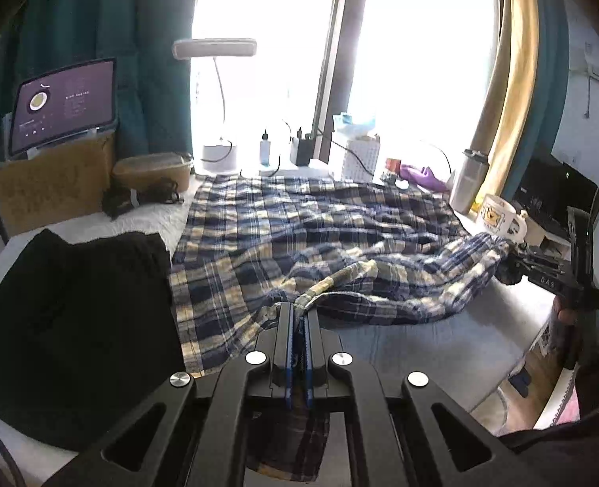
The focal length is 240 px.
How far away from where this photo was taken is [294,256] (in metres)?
0.26

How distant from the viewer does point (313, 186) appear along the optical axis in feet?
1.51

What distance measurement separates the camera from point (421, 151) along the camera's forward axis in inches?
27.55

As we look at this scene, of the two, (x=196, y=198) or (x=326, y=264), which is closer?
(x=326, y=264)

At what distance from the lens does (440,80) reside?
60.3cm

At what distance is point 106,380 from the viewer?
0.404ft

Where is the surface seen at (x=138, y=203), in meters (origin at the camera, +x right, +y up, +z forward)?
(-0.273, 0.070, 0.346)

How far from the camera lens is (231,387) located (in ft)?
0.20

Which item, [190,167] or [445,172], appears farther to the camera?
[445,172]

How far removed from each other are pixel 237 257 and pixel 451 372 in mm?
228

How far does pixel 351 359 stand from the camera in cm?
7.4

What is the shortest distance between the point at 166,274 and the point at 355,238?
0.23m

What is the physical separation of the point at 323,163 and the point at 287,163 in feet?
0.32

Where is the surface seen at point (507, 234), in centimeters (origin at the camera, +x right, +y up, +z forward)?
(47.4, 2.7, 40.8)

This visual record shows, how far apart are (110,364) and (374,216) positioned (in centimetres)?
39.6

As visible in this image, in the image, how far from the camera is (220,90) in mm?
480

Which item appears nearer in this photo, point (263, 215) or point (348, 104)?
point (263, 215)

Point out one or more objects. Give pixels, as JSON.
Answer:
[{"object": "black garment", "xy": [74, 304]}, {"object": "desk lamp", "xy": [215, 48]}, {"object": "tablet", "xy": [62, 102]}]
